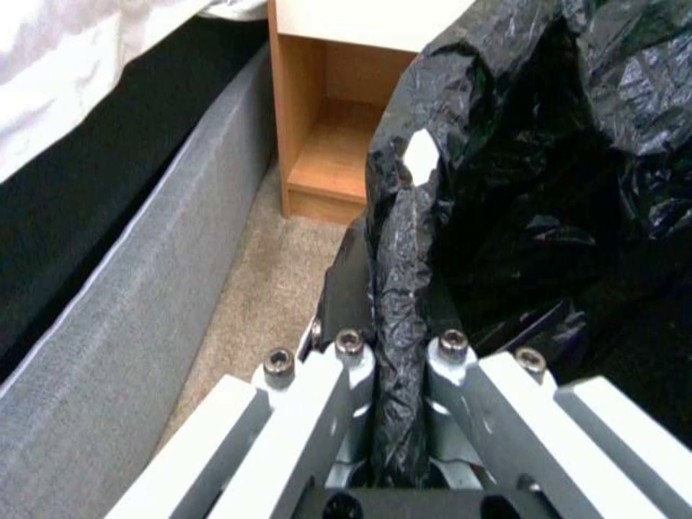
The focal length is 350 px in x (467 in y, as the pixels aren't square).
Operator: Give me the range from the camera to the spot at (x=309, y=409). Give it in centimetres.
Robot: ~7.4 centimetres
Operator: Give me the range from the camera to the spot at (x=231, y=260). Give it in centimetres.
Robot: ~63.7 centimetres
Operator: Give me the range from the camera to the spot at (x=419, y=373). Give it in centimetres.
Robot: ~9.0 centimetres
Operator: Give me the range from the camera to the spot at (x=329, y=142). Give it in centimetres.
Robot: ~77.5 centimetres
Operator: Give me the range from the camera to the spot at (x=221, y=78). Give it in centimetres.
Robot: ~60.5 centimetres
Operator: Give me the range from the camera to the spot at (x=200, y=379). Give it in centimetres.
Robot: ~51.6 centimetres
